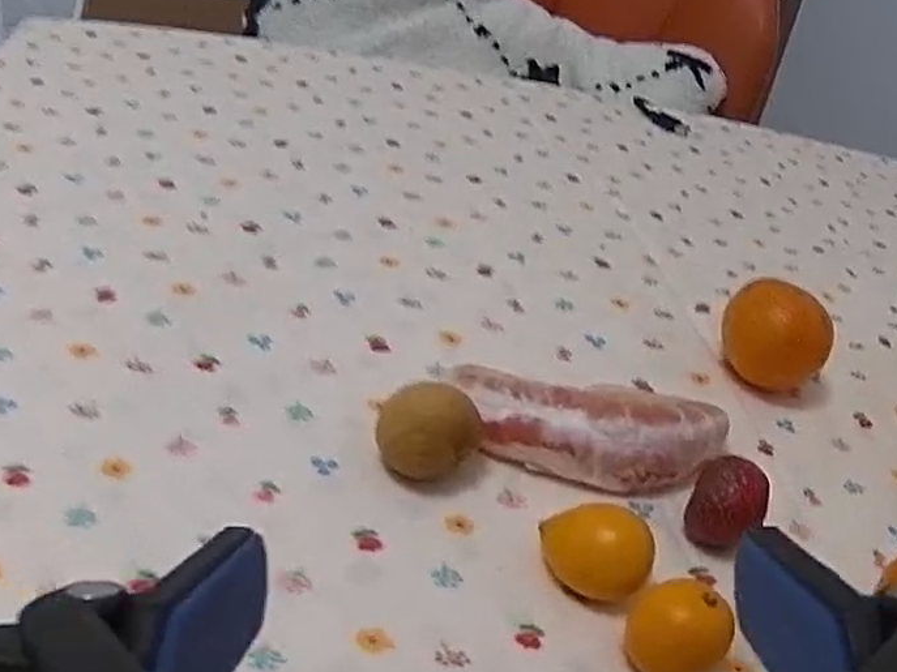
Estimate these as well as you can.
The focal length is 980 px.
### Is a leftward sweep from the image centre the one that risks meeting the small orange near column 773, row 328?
No.

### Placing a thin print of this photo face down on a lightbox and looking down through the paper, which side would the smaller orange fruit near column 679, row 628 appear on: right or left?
Left.

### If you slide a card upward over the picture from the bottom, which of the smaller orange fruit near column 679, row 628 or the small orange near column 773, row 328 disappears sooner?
The smaller orange fruit.

